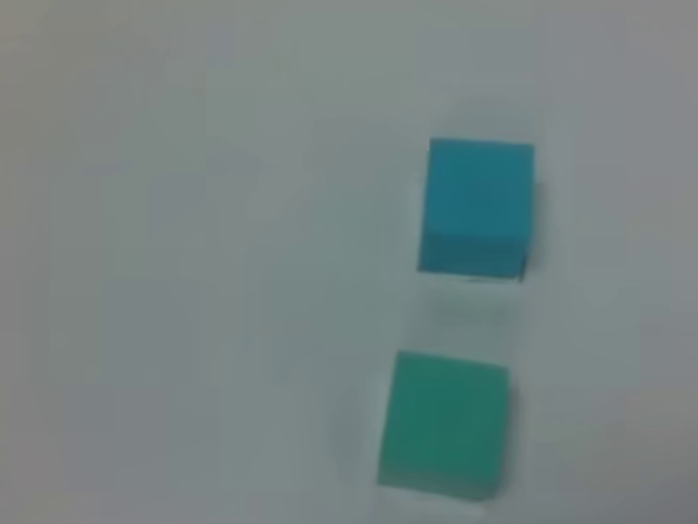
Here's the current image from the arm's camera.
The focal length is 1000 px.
estimated 3D distance, the surface at (90, 382) to the teal cube near (444, 423) - 13 centimeters.
the teal cube near (444, 423) range from camera - 33 centimeters.
range to the surface at (430, 333) - 37 centimeters.
depth to the surface at (253, 380) - 36 centimeters.
